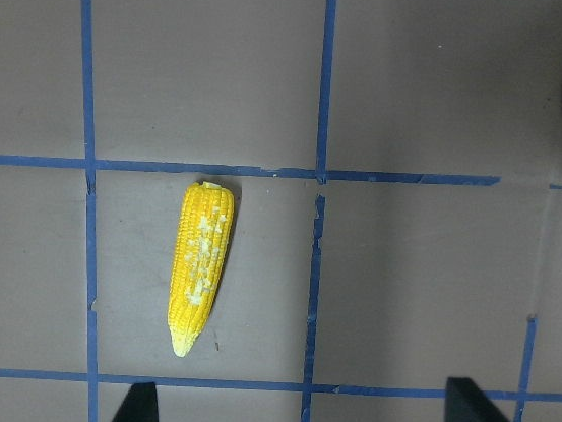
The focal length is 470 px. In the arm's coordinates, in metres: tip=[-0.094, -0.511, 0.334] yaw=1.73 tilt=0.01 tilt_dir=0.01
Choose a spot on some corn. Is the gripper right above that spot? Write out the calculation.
Corn: at (207, 207)
Where the gripper would land: (275, 237)
Gap right in the image ≈ -0.065 m
Gap up in the image ≈ 0.037 m
Image right, in the arm's axes = (cos(yaw), sin(yaw)) = (cos(1.73), sin(1.73)) = (-0.159, 0.987)
Image up, in the arm's axes = (-sin(yaw), cos(yaw)) = (-0.987, -0.159)
Move = gap right × image right + gap up × image up = -0.065 × (-0.159, 0.987) + 0.037 × (-0.987, -0.159) = (-0.026, -0.070) m
Target = tip + move = (-0.094, -0.511) + (-0.026, -0.070) = (-0.120, -0.581) m
Length of the move = √((-0.026)² + (-0.070)²) = 0.075 m
Lined up (within 0.02 m)? 0.075 ≥ 0.02, so no
